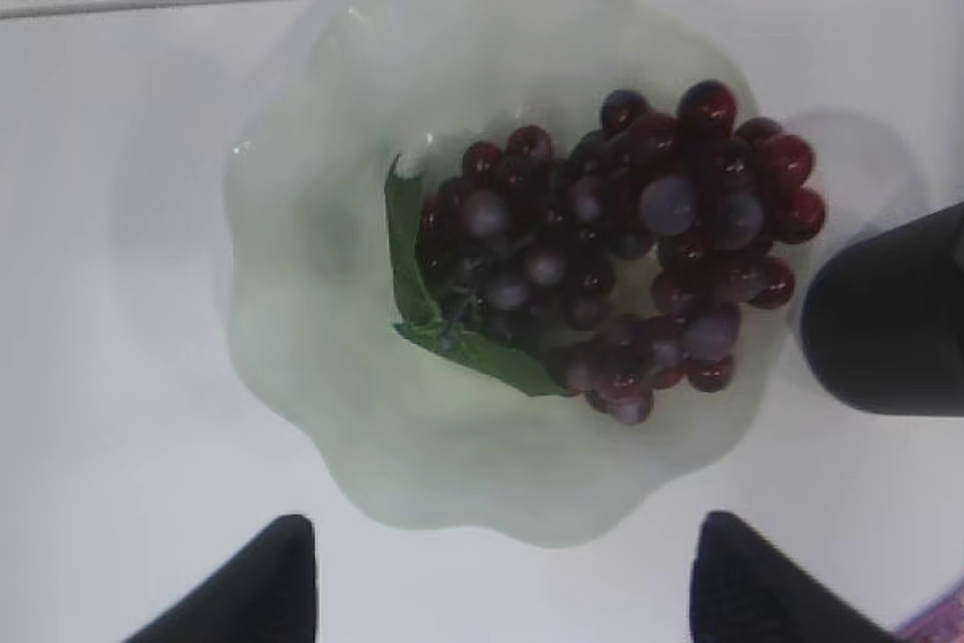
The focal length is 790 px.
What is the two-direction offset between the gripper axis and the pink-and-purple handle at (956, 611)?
right by 20.0 cm and down by 15.6 cm
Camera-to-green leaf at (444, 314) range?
29.9 cm
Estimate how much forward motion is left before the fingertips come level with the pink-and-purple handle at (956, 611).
18.7 cm
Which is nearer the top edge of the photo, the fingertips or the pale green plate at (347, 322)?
the pale green plate at (347, 322)
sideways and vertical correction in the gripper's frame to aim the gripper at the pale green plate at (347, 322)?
left by 6.4 cm and down by 3.2 cm
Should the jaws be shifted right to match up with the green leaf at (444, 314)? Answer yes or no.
no
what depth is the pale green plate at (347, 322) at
33.3 cm
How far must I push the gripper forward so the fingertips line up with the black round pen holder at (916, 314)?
15.7 cm
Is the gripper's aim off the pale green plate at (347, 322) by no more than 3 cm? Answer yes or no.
no
